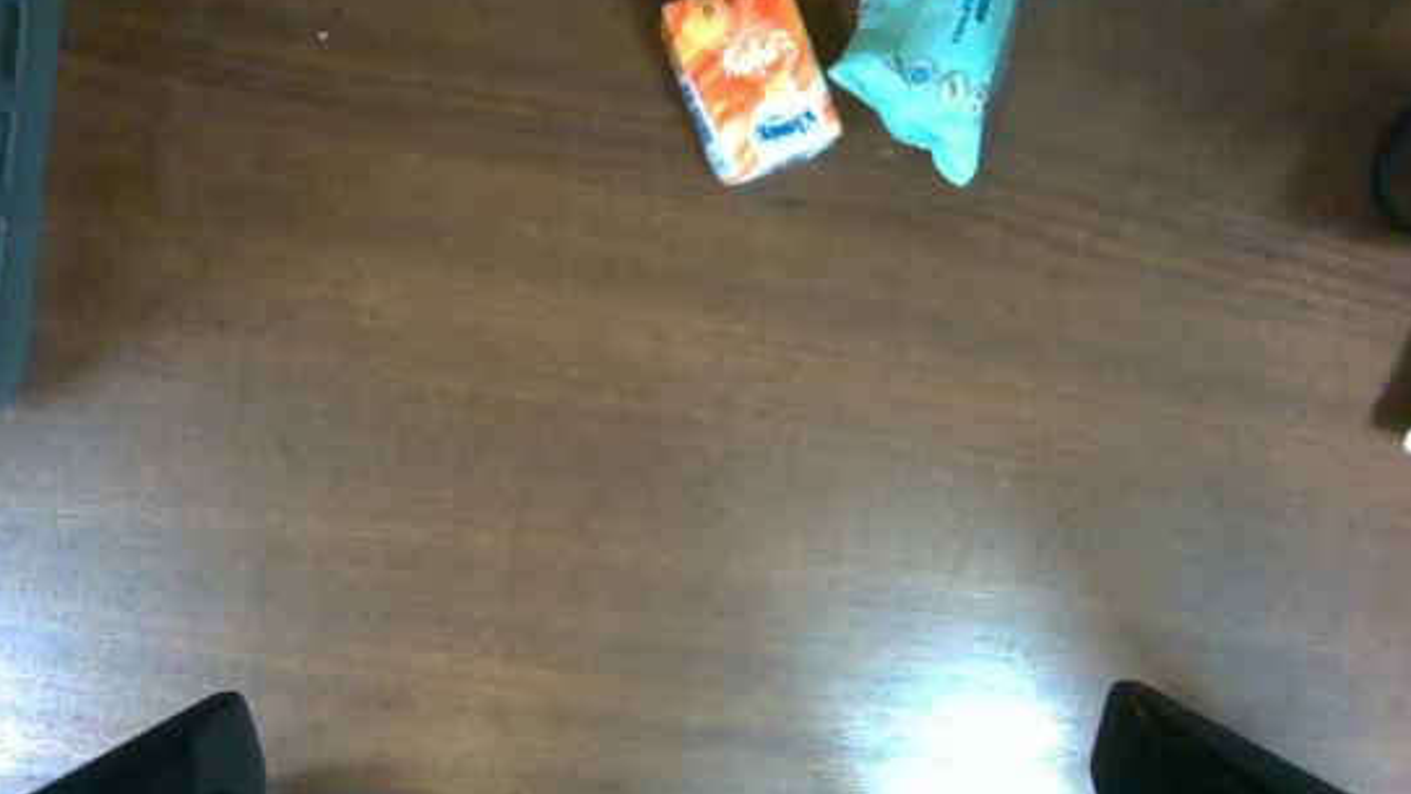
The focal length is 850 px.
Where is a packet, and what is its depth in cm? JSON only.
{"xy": [922, 61], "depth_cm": 33.7}
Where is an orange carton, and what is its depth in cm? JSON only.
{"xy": [738, 40], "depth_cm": 34.1}
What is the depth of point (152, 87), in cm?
33.6
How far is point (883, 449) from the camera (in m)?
0.402
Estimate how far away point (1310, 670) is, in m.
0.454
